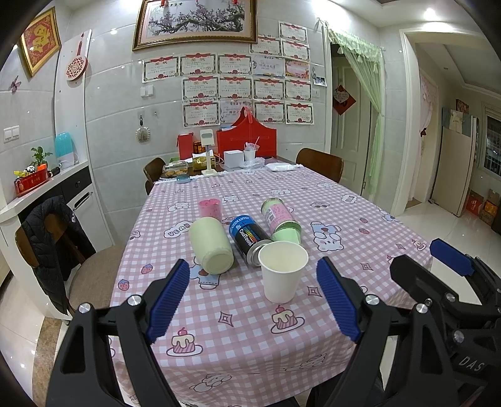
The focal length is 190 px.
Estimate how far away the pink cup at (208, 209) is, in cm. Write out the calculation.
True size: about 5.8 cm
Endpoints: (199, 209), (221, 209)
Size in pixels = 221 - 199 = 22 px
Depth = focal length * true size / size in pixels = 190 * 5.8 / 22 = 50.1 cm
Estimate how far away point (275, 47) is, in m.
1.16
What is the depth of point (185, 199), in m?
0.69
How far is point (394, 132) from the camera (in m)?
1.70
